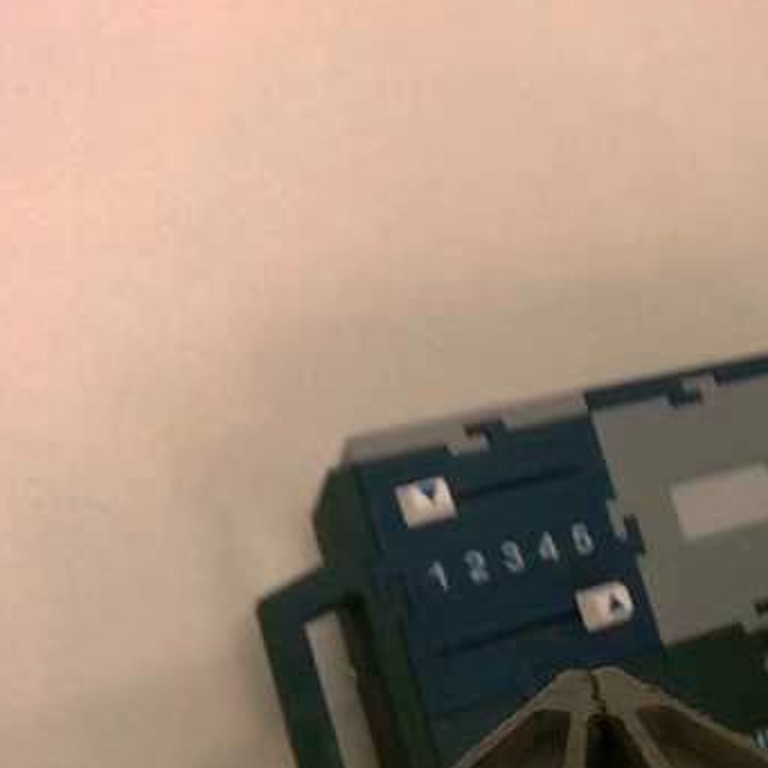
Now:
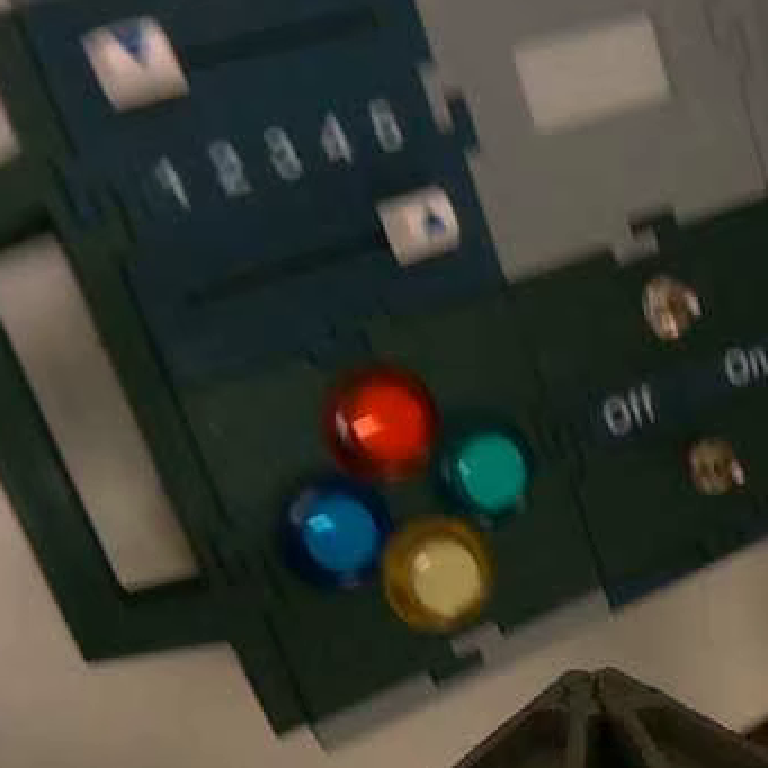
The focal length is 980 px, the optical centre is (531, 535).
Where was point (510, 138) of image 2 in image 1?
[668, 546]
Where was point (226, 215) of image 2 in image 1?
[472, 597]
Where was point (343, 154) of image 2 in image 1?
[553, 557]
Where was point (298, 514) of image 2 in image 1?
out of view
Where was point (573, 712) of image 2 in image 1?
on the gripper
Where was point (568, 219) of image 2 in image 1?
[709, 602]
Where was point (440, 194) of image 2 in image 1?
[620, 586]
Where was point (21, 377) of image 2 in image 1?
[326, 704]
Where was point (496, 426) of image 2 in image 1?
hidden
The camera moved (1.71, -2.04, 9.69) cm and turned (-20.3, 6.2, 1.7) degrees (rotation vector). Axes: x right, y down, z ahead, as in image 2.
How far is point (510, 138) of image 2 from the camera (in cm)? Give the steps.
In image 1: (668, 546)
Lens distortion: small
Corrected for the turn = (668, 546) rotated by (20.3, -6.2, -1.7) degrees = (560, 183)
Disparity in x = 560 - 510 = 50 px
Pixels from centre = 560 - 531 = 29 px
Depth = (focal length * move right - pixels from centre * move ahead) / disparity = (980 * 1.71 - 29 * 9.69) / 50 = (1675.8 - 281.01) / 50 = 1394.79 / 50 = 27.9 cm
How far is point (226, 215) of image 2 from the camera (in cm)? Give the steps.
In image 1: (472, 597)
Lens distortion: small
Corrected for the turn = (472, 597) rotated by (20.3, -6.2, -1.7) degrees = (355, 243)
Disparity in x = 355 - 226 = 129 px
Pixels from centre = 355 - 531 = -176 px
Depth = (focal length * move right - pixels from centre * move ahead) / disparity = (980 * 1.71 - (-176) * 9.69) / 129 = (1675.8 - (-1705.44)) / 129 = 3381.24 / 129 = 26.2 cm
